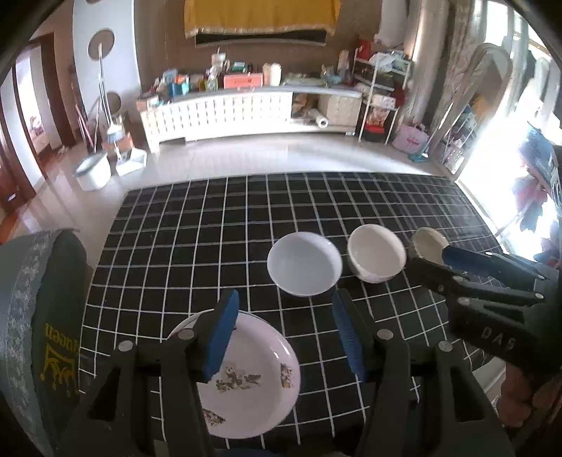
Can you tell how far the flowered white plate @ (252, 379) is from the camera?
24.1 cm
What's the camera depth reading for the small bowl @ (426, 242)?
38.9 cm
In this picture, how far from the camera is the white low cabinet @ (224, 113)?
134.7 cm
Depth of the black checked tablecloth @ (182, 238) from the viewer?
40.6 cm
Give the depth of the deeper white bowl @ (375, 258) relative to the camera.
37.8 cm
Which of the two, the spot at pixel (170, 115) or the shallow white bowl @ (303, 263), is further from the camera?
the spot at pixel (170, 115)
